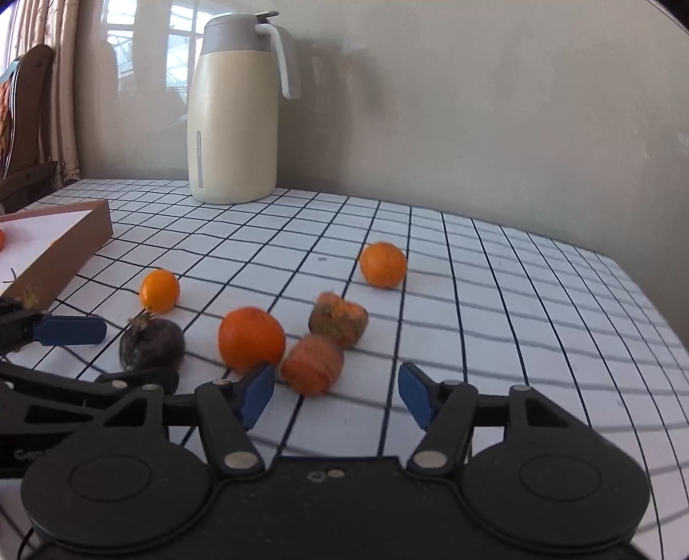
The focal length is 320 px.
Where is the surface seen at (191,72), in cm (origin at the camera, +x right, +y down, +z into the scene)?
(-26.9, -41.3, 45.2)

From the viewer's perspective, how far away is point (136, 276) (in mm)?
260

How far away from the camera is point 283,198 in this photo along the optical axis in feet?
1.48

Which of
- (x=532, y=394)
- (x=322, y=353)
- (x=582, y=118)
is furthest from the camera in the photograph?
(x=582, y=118)

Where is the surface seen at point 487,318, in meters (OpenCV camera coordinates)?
(0.126, 0.020, 0.248)

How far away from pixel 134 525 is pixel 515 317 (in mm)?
290

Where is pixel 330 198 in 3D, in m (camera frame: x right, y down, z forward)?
(-0.008, -0.142, 0.469)

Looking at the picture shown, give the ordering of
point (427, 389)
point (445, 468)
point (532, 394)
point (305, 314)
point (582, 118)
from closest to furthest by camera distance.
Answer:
point (445, 468), point (532, 394), point (427, 389), point (305, 314), point (582, 118)

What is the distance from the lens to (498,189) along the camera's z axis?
449mm

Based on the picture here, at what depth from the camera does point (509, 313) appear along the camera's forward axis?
0.26 m

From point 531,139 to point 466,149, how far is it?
11.2cm

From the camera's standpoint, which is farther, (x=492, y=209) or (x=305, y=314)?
(x=492, y=209)

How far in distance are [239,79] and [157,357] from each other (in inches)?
14.05

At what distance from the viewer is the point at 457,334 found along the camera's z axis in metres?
0.23

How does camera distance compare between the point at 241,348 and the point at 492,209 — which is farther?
the point at 492,209

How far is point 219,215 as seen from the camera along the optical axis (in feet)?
1.27

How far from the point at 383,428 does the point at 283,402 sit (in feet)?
0.18

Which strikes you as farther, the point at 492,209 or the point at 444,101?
the point at 492,209

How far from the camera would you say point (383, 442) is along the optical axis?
0.500 feet

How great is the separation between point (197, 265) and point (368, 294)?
16.1cm

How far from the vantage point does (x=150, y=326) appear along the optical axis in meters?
0.17

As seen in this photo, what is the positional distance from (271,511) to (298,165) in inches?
20.96

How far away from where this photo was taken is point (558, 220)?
0.44 m
